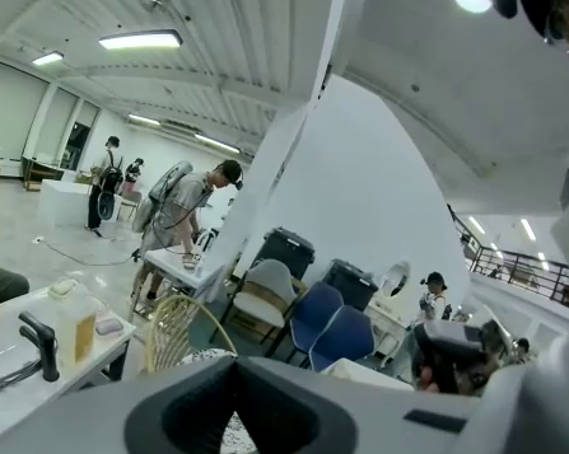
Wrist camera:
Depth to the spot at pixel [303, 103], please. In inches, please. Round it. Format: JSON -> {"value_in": 73}
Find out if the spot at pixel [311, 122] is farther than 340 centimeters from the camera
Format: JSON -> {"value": false}
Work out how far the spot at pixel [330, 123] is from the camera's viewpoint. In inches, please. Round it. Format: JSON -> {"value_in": 107}
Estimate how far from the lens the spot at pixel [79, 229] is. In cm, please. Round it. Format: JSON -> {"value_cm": 191}
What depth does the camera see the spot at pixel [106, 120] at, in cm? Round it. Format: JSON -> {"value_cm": 334}
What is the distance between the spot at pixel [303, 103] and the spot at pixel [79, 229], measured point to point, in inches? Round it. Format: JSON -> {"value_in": 137}
